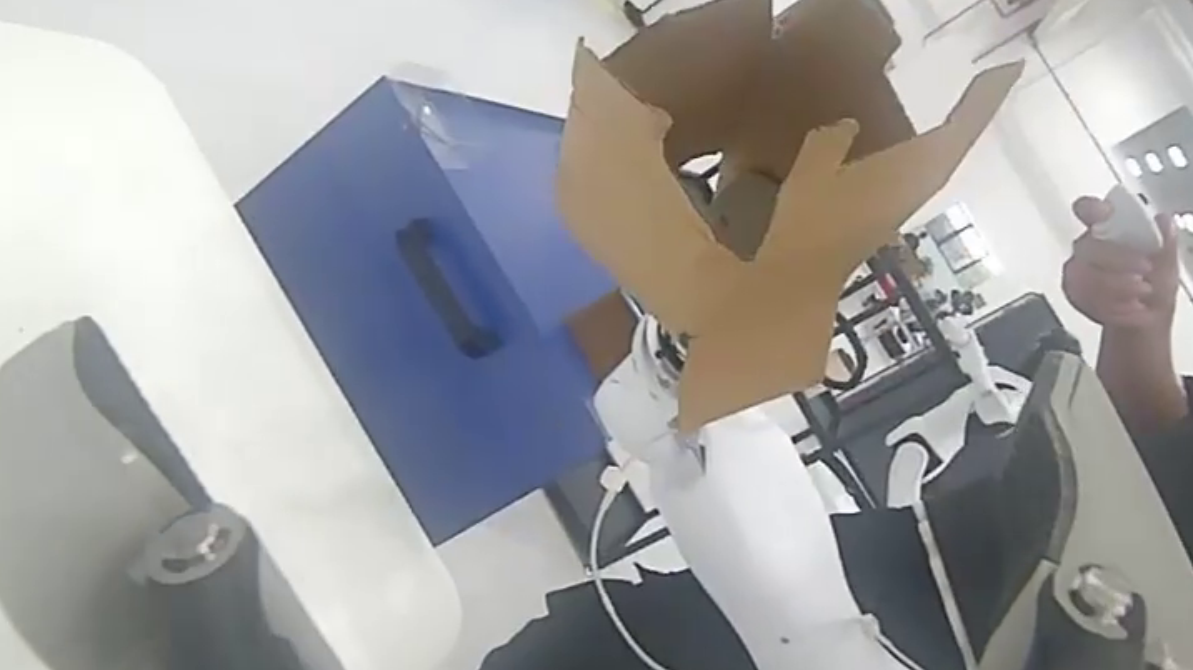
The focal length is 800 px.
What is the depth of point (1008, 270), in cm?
621.7
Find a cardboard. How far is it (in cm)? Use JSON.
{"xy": [807, 85], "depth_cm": 25.0}
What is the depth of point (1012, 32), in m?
6.804
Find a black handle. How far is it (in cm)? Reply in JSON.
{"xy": [415, 244], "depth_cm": 73.1}
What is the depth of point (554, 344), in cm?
75.4
